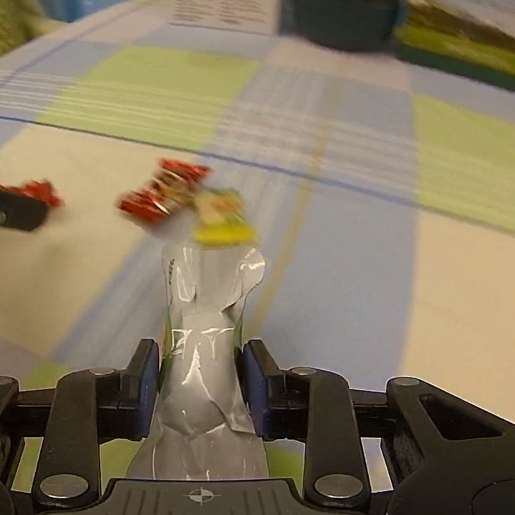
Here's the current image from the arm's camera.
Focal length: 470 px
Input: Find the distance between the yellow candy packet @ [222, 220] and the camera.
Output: 247 mm.
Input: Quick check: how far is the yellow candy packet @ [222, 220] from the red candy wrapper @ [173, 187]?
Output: 37 mm.
